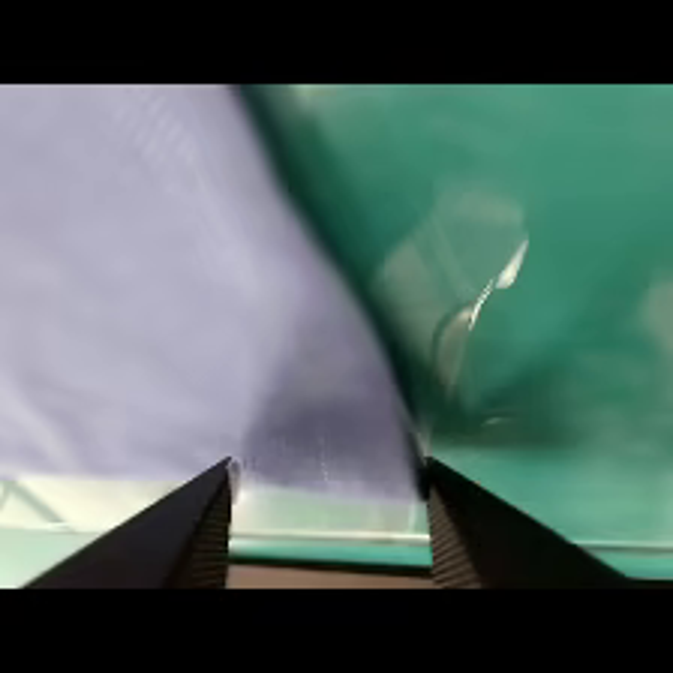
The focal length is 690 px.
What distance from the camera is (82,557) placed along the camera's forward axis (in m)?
0.113

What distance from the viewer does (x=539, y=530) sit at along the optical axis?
0.412ft

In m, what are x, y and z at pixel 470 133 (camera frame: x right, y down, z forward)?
(0.028, -0.038, 0.109)

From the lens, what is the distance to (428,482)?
16.9 centimetres

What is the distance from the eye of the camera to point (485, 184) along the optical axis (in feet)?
0.378

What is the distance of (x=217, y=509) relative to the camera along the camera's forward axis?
0.143 meters

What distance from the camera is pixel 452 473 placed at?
157 millimetres

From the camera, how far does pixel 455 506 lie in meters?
0.142

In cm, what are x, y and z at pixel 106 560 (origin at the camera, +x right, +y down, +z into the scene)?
(-3.0, 3.0, 11.1)

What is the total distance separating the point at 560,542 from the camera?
0.397 ft

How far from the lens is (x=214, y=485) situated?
0.482ft
